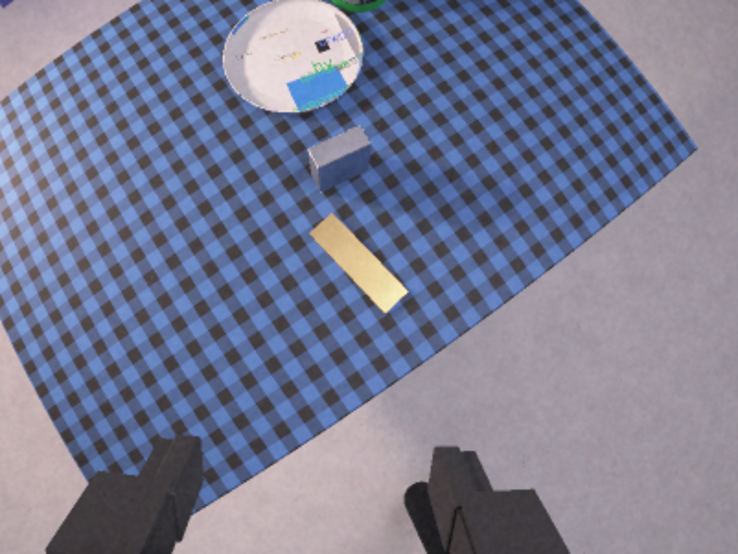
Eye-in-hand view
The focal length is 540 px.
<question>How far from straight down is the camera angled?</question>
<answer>Approximately 10 degrees</answer>
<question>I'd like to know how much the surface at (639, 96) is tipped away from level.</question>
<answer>Approximately 0 degrees</answer>
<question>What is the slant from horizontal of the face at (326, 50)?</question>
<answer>Approximately 0 degrees</answer>
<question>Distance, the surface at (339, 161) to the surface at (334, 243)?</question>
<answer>Approximately 80 mm</answer>
